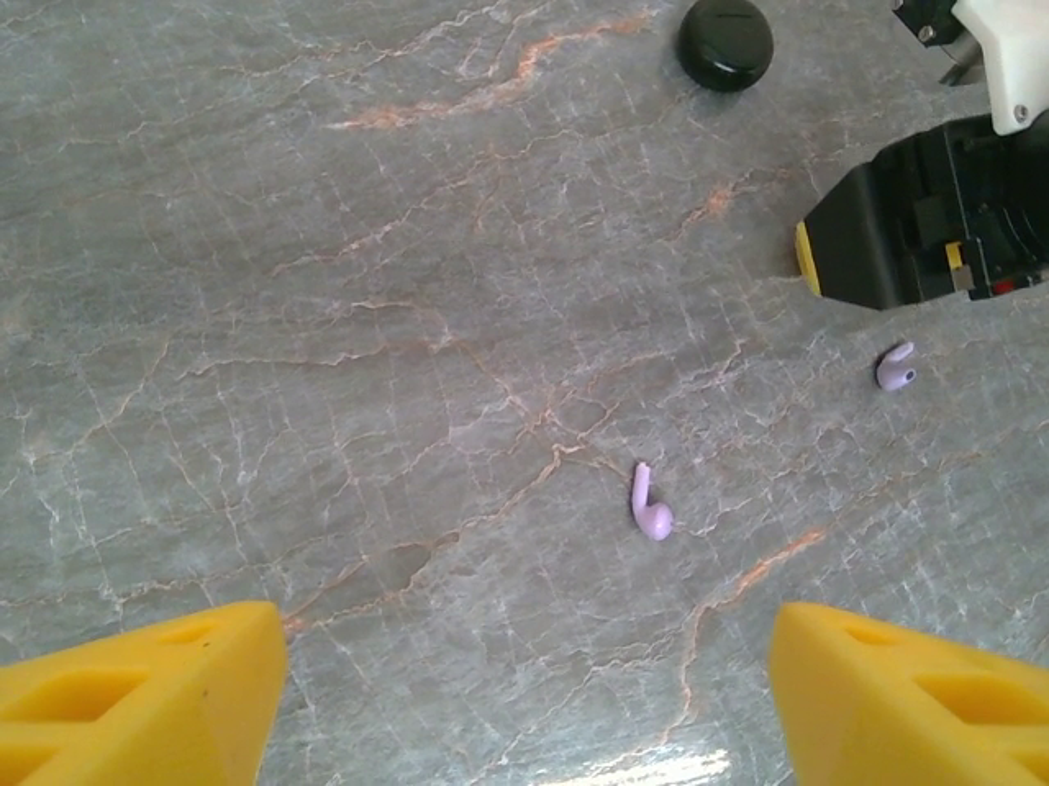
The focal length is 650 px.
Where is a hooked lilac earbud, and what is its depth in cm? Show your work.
Position in the image: (654, 528)
Endpoints: (634, 478), (663, 537)
Size in the image = √((663 − 634)² + (537 − 478)²) = 66 px
True size ≈ 2.7 cm
Distance = focal length × true size ÷ size in the image = 650 × 2.7 ÷ 66 = 26.6 cm
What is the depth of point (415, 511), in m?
0.255
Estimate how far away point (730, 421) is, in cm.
30.0
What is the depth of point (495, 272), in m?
0.281
